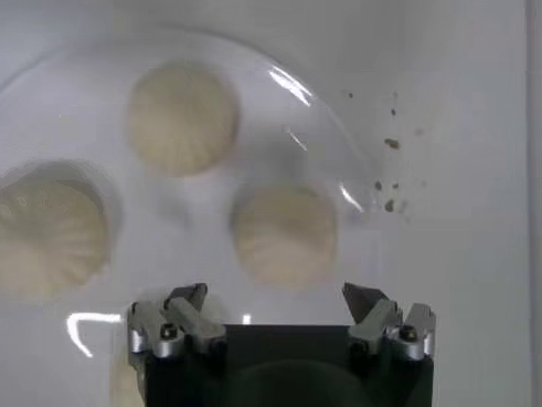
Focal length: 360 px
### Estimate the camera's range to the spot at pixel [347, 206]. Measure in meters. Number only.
0.304

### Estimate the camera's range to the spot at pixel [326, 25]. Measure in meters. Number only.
0.321

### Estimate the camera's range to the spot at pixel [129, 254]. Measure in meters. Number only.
0.269

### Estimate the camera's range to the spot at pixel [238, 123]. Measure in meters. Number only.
0.292

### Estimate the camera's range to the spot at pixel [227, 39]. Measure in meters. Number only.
0.298

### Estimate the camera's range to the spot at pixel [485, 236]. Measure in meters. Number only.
0.344

